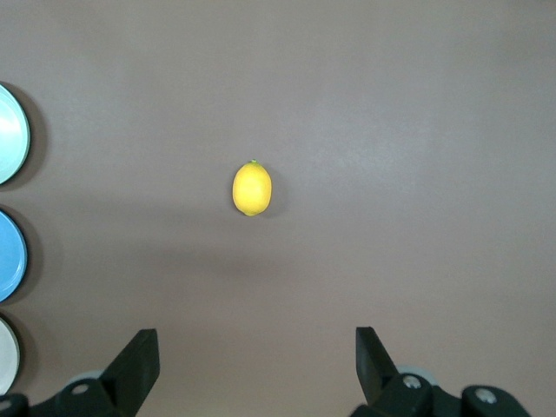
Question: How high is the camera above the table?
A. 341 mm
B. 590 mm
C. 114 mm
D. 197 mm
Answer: B. 590 mm

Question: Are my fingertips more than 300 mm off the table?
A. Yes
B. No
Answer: A. Yes

